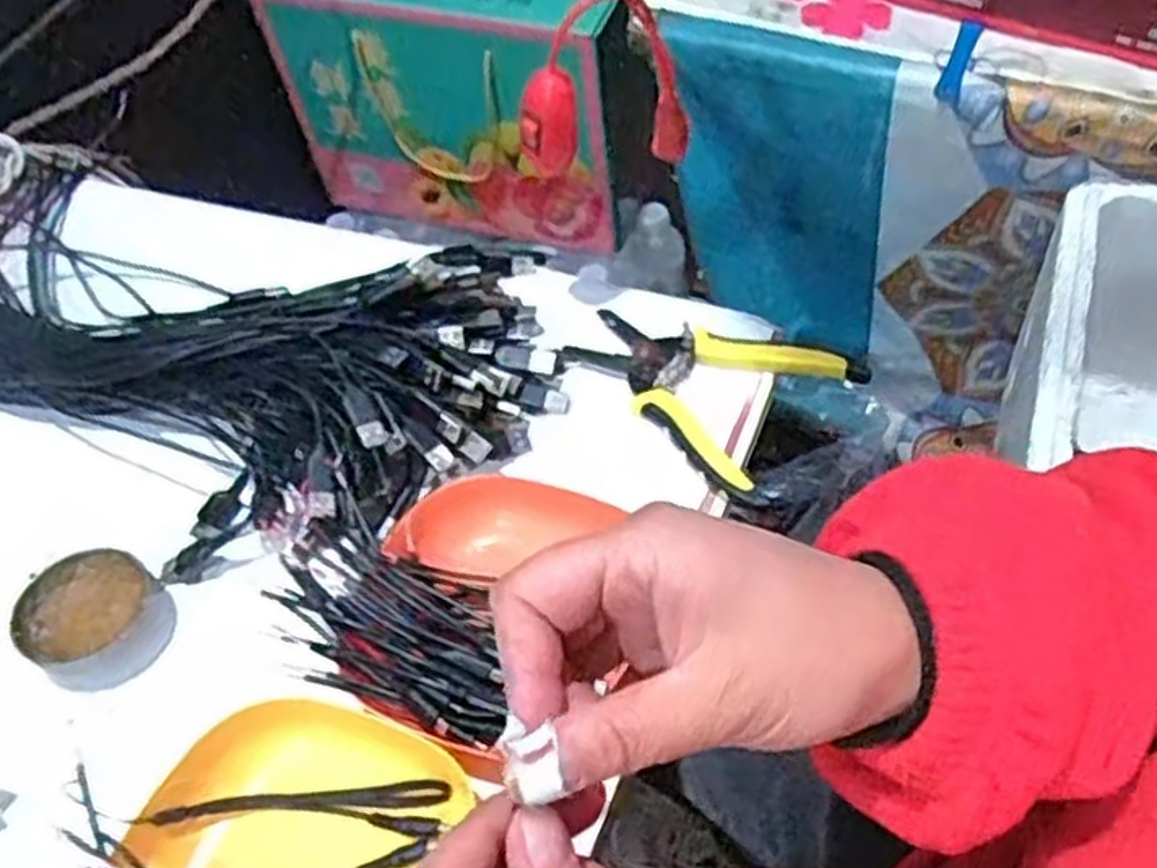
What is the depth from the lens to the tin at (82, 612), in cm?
48.7
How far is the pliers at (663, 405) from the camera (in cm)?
56.6
